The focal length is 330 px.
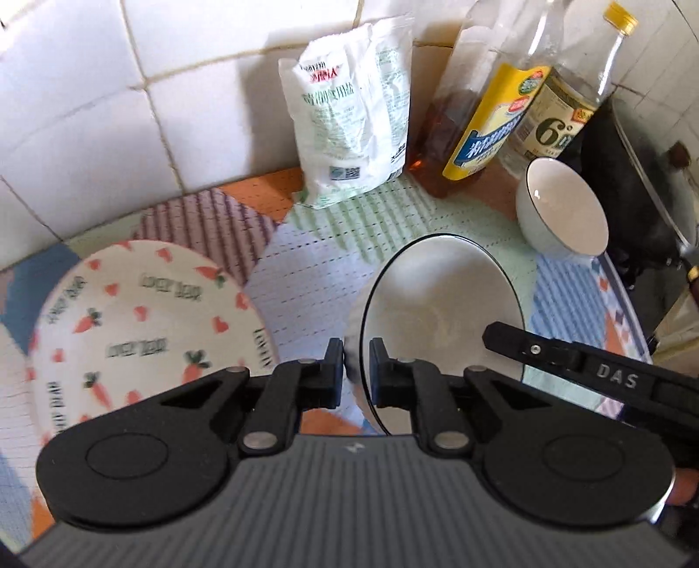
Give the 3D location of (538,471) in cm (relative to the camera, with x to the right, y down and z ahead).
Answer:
(3.5, 3.7, 4.6)

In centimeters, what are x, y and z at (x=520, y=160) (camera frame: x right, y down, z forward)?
(19.1, -12.9, 32.7)

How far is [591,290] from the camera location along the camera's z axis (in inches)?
12.06

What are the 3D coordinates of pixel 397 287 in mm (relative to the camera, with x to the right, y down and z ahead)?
(24, 8, 186)

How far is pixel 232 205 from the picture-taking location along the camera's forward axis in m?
0.272

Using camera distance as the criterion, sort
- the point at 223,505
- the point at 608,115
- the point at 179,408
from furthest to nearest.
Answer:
the point at 608,115, the point at 179,408, the point at 223,505

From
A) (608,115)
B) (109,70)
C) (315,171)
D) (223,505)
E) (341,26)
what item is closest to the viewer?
(223,505)

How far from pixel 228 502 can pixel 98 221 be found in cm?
31.0

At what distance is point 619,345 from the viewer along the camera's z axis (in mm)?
284

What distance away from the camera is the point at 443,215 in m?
0.306

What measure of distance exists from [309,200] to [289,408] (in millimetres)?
226

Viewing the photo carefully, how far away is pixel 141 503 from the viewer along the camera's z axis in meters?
0.035

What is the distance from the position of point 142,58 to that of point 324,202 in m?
0.189

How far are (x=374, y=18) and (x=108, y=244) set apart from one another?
28.8 cm

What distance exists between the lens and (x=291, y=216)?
0.914 feet

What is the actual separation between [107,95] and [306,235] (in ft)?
0.649

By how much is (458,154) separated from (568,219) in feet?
0.532

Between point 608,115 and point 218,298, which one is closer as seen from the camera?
point 218,298

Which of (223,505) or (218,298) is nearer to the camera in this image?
(223,505)

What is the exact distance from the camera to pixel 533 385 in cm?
25.1

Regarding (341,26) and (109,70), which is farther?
(341,26)

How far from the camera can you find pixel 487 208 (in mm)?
320

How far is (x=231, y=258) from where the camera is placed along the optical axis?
253 mm
